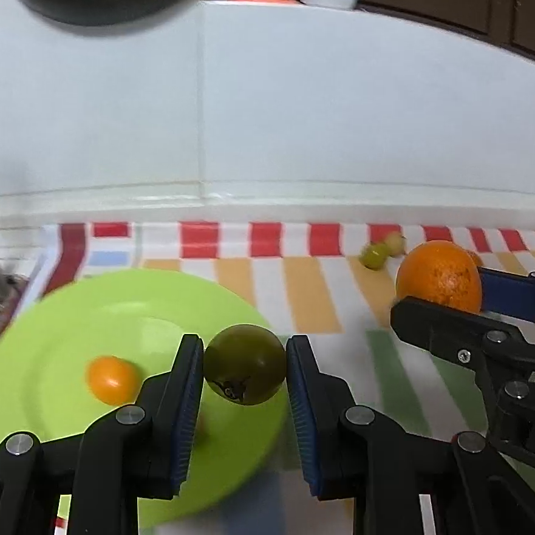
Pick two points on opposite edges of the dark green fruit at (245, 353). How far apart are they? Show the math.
Physical size: about 2.8 cm
Opposite edges: (245, 323), (245, 405)
Size in the image = 405 - 323 = 82 px
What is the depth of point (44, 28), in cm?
27.6
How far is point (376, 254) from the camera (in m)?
0.36
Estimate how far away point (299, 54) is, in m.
0.32
